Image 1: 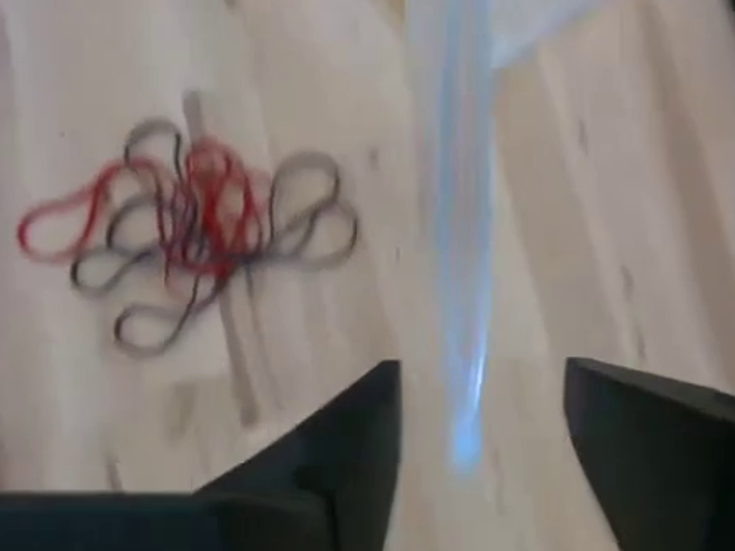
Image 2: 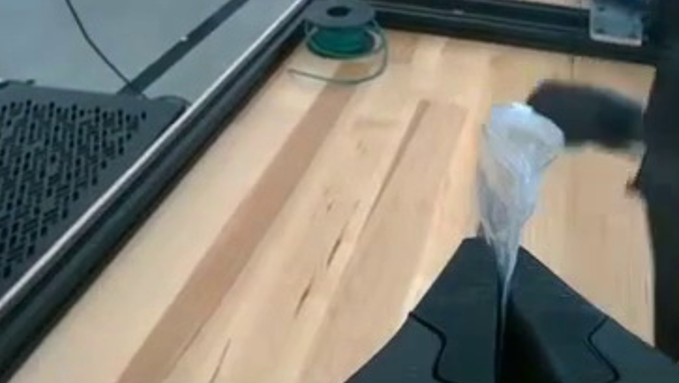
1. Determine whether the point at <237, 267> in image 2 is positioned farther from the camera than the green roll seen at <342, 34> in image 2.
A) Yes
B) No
B) No
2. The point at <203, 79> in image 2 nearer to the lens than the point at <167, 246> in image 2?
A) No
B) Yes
A) No
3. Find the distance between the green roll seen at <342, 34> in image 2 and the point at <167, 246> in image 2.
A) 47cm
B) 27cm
B) 27cm
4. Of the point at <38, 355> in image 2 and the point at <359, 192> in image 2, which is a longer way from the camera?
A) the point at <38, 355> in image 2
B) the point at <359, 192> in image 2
B) the point at <359, 192> in image 2
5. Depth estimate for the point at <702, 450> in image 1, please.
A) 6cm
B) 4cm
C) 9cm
A) 6cm
